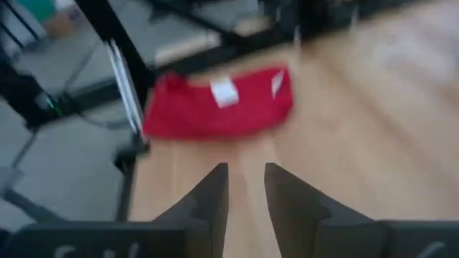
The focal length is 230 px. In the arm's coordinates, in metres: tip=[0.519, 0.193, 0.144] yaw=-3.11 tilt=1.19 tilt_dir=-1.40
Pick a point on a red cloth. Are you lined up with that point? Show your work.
Red cloth: at (185, 115)
Where the gripper would land if it went straight down: below the picture
Gap right in the picture ≈ -0.098 m
Gap up in the picture ≈ 0.168 m
Picture right, in the arm's axes = (cos(yaw), sin(yaw)) = (cos(-3.11), sin(-3.11)) = (-1.000, -0.032)
Picture up, in the arm's axes = (-sin(yaw), cos(yaw)) = (0.032, -1.000)
Move = gap right * picture right + gap up * picture up = -0.098 * (-1.000, -0.032) + 0.168 * (0.032, -1.000) = (0.103, -0.165) m
Goal = tip + move = (0.519, 0.193) + (0.103, -0.165) = (0.622, 0.028) m
Distance to move = sqrt(0.103^2 + (-0.165)^2) = 0.195 m
Lined up (within 0.02 m)? 0.195 >= 0.02, so no
